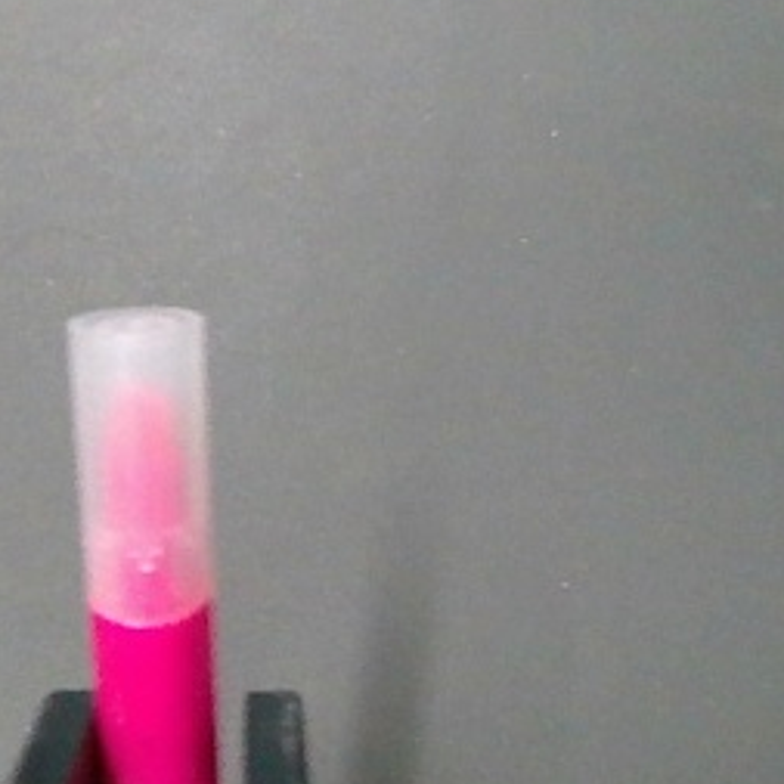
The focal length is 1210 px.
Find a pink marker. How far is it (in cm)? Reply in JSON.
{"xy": [134, 361], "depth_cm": 13.3}
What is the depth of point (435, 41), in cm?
43.3
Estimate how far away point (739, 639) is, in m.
0.305
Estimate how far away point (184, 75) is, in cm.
41.9
